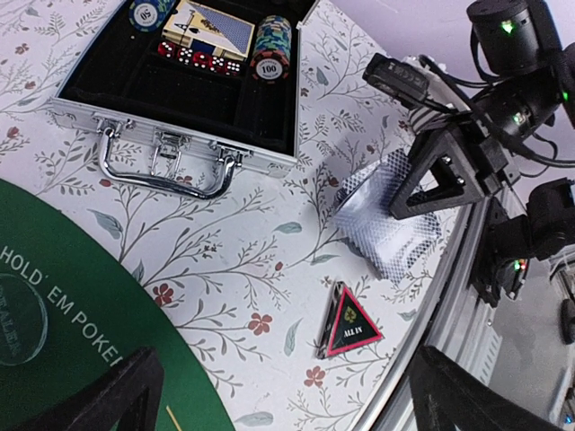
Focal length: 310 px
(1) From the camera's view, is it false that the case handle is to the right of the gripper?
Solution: yes
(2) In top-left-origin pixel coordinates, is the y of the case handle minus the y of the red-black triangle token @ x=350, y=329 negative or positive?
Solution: negative
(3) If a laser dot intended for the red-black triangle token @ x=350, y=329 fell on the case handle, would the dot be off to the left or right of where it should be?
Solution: left
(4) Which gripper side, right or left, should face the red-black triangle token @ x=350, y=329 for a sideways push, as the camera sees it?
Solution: right
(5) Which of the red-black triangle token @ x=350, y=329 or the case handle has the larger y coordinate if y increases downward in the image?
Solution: the red-black triangle token
